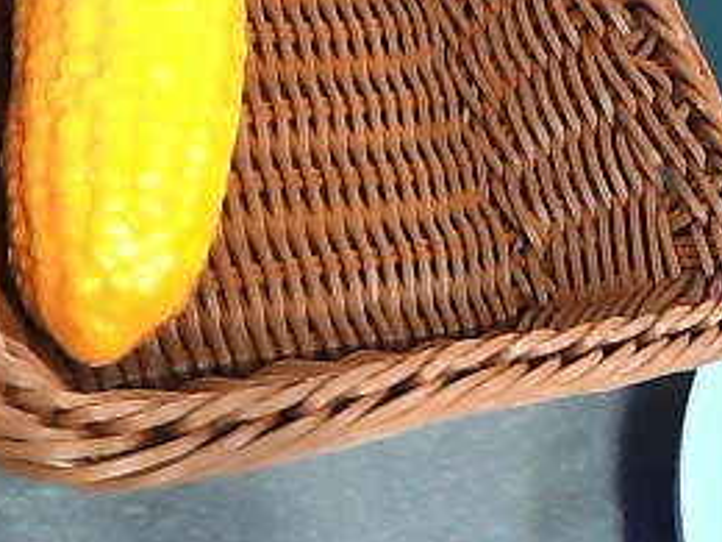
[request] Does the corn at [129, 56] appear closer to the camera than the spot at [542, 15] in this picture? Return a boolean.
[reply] true
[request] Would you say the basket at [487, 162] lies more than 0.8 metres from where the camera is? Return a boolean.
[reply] false
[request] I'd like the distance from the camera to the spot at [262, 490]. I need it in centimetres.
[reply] It's about 30.3 centimetres away.
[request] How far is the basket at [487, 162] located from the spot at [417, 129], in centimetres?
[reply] My estimate is 2.2 centimetres.
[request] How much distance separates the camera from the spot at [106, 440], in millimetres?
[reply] I'd say 231 millimetres.
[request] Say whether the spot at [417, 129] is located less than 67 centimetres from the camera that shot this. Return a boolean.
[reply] true
